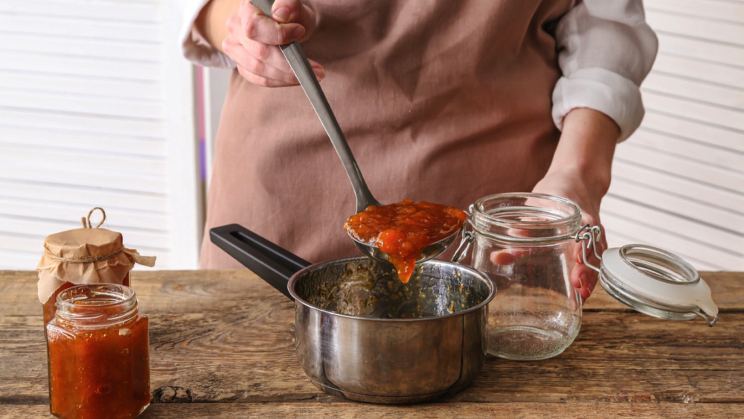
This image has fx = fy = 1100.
So how far away from us is the brown paper cover in this picture? In centimeters, please. Roughly is fine. Digits only. Answer: 92
So how far away from us is the empty glass jar at (x=528, y=272) in this picture? In centimeters, please. Roughly is fine. Digits only. Answer: 97
So how far away from us is the ladle bowl at (x=425, y=253) in this picture? In centimeters, please. Roughly is fine. Digits only. Answer: 97
So how far away from us is the stainless steel saucepan in this picture? In centimeters, please. Roughly is fine. Digits only. Answer: 84
